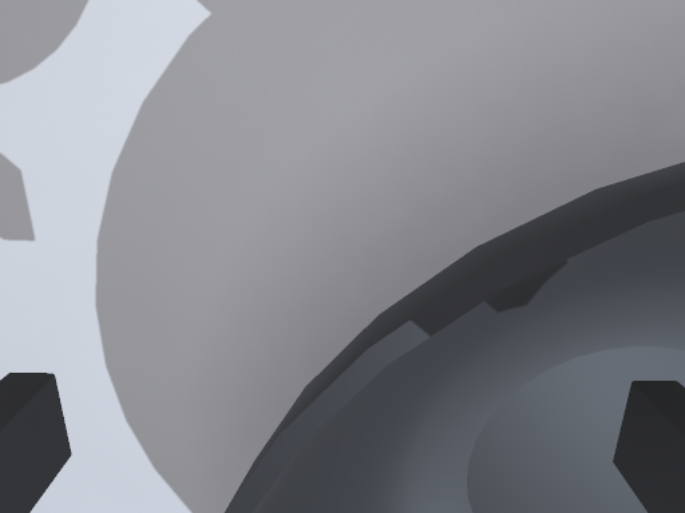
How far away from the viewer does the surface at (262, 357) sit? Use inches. 4.7 in.
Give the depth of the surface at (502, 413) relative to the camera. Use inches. 4.7 in.
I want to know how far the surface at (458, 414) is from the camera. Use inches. 4.7 in.
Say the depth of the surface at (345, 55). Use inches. 3.8 in.
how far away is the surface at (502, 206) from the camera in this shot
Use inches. 4.2 in.
